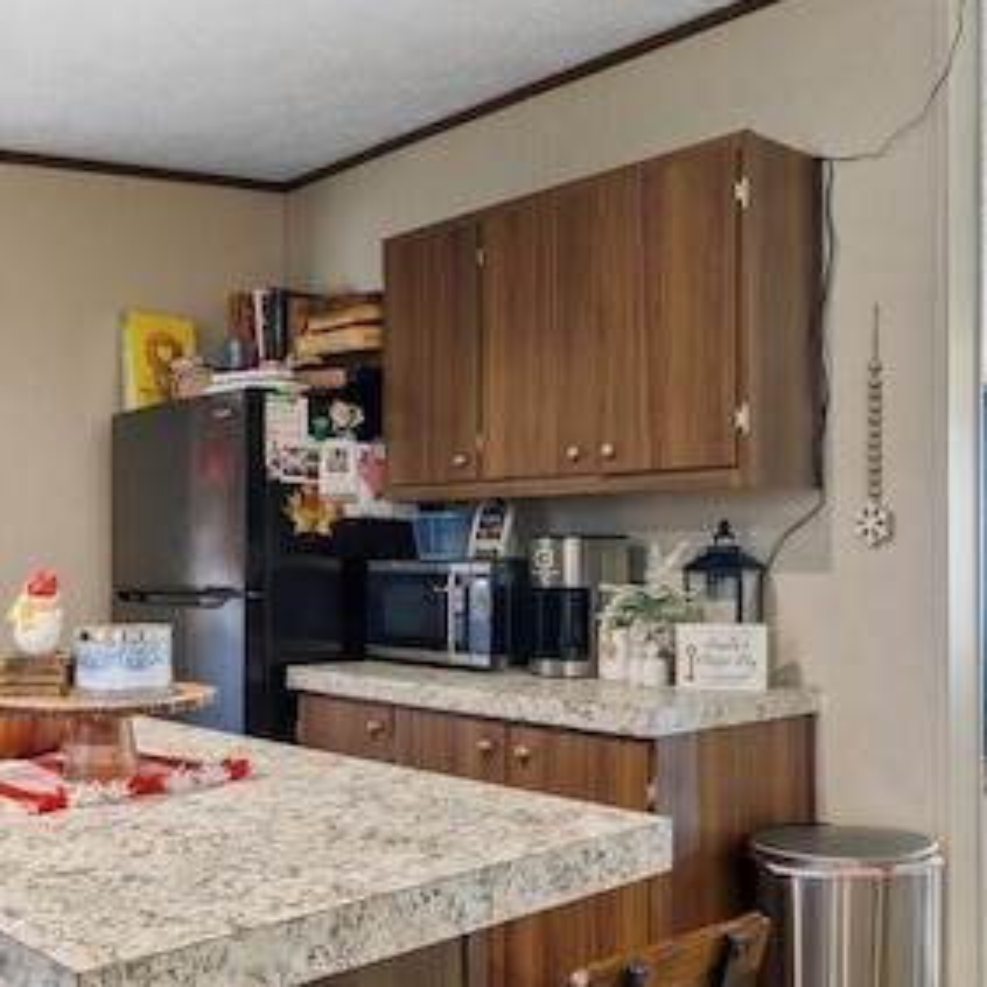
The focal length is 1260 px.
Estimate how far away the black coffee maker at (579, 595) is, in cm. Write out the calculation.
Opposite edges: (569, 534), (569, 674)
Physical span: about 35.6 cm
Span in the image = 674 - 534 = 140 px
Distance = focal length * physical span / span in the image = 1260 * 35.6 / 140 = 320.4 cm
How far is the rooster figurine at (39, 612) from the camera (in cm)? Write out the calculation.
Opposite edges: (37, 568), (47, 655)
Physical span: about 13.0 cm
Span in the image = sqrt((47 - 37)^2 + (655 - 568)^2) = 88 px
Distance = focal length * physical span / span in the image = 1260 * 13.0 / 88 = 186.1 cm
